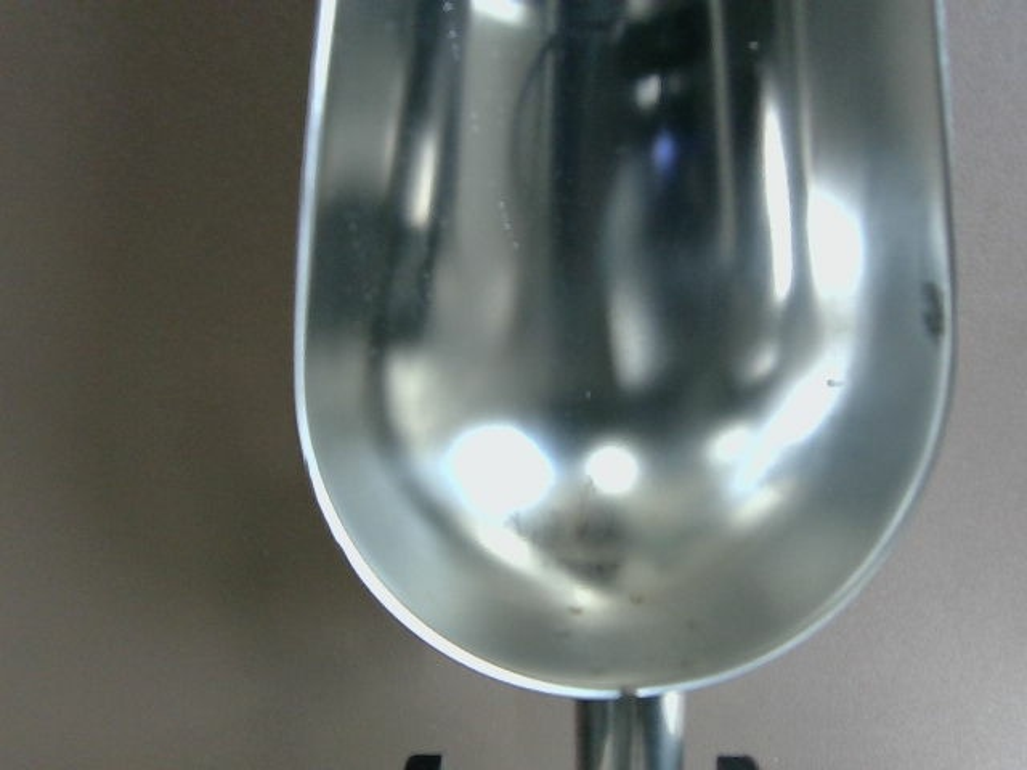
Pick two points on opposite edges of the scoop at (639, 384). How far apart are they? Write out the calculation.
Real size ≈ 11.8 cm
Opposite edges: (296, 384), (947, 384)
Apparent size = 947 − 296 = 651 px
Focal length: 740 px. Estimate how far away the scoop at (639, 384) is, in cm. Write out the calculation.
Distance = focal length × real size ÷ apparent size = 740 × 11.8 ÷ 651 = 13.4 cm
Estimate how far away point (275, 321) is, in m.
0.138
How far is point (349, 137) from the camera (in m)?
0.117
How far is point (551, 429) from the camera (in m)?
0.131
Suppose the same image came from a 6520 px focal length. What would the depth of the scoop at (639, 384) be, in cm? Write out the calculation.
Distance = focal length × real size ÷ apparent size = 6520 × 11.8 ÷ 651 = 118.2 cm
